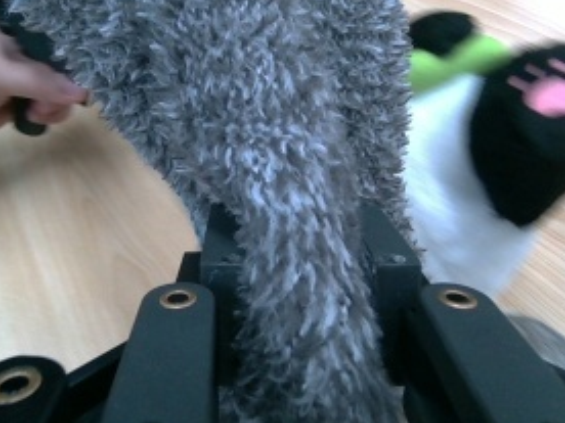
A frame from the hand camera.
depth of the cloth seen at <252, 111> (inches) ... 3.2
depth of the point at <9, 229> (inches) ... 11.8
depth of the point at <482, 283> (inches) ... 7.3
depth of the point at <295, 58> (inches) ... 3.4
